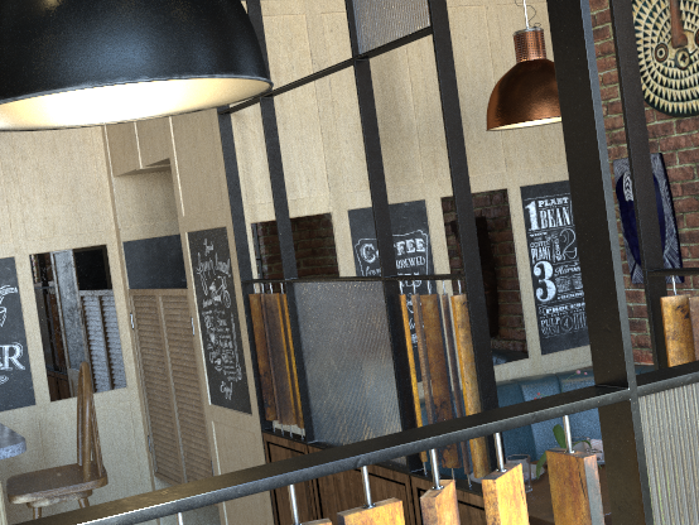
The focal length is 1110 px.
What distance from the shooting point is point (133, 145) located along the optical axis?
5372 millimetres

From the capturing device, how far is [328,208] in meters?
4.55

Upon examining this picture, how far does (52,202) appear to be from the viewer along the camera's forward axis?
5.71 m

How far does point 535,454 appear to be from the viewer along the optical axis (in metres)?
4.69

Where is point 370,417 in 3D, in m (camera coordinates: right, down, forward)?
(0.07, 0.50, 3.61)

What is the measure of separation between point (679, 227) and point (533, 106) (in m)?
1.33

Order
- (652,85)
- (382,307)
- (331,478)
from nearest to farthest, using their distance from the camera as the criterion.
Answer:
(382,307)
(331,478)
(652,85)

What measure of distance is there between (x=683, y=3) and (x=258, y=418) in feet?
7.73

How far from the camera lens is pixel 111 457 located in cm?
583

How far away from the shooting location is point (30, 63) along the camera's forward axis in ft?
5.25

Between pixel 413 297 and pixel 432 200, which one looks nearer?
pixel 413 297

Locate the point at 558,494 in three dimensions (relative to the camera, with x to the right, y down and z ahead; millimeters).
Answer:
(206, 228, 1102)

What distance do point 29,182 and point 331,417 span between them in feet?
8.43

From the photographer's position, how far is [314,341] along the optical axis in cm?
390

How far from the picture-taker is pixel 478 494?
3.04 meters

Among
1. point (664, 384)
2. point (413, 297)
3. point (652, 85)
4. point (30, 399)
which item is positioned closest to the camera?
point (664, 384)

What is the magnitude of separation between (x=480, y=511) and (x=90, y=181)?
3.43 meters

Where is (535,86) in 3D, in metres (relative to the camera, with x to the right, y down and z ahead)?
(0.62, -0.58, 3.71)

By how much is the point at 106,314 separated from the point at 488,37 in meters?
2.45

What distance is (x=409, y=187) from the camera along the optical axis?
473cm

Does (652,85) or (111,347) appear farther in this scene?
(111,347)

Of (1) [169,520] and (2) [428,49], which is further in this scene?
(1) [169,520]

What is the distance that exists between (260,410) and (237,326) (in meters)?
0.36
